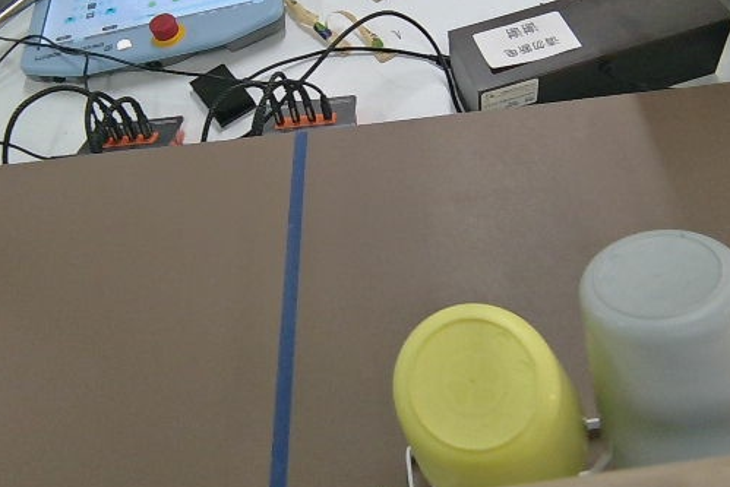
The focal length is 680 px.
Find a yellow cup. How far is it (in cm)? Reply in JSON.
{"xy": [484, 398], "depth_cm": 22.7}
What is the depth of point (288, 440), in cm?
38.2
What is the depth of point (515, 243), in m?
0.434
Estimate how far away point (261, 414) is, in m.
0.393
